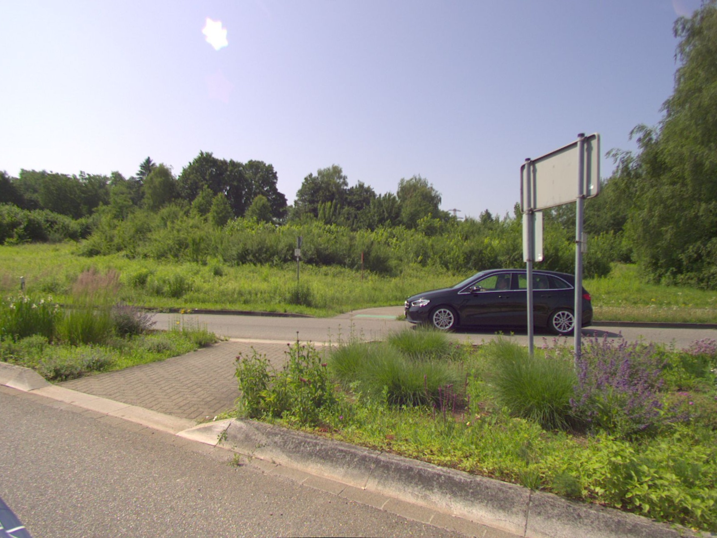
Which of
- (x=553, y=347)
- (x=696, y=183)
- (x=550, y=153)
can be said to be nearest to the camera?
(x=550, y=153)

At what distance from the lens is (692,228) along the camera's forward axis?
26.3m

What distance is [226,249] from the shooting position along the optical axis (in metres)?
28.4

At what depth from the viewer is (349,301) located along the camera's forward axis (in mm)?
18947

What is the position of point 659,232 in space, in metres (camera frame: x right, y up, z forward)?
(19.14, 2.27, 29.66)

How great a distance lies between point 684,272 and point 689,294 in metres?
5.07

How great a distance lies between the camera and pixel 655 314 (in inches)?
511

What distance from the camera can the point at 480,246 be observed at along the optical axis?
1167 inches

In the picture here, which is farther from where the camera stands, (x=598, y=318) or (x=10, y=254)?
(x=10, y=254)

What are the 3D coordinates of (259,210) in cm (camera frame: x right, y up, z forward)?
(-1747, 1004, 7770)

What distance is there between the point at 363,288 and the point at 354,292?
996mm

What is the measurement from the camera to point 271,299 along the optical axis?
1673 centimetres

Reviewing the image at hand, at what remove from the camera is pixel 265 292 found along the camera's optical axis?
17397mm

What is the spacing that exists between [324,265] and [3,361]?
2216 centimetres

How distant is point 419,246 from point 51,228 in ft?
145

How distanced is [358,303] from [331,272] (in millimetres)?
6969

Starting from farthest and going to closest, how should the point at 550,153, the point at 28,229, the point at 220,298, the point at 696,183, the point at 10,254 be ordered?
the point at 28,229 → the point at 10,254 → the point at 696,183 → the point at 220,298 → the point at 550,153

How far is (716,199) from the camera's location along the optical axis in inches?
1020

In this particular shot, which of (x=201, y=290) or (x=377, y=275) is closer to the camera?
(x=201, y=290)

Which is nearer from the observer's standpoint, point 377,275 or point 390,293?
point 390,293

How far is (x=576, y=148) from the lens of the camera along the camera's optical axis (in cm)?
607

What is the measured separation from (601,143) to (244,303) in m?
13.2

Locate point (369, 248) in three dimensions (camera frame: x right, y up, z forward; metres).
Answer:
(0.63, 1.17, 26.77)
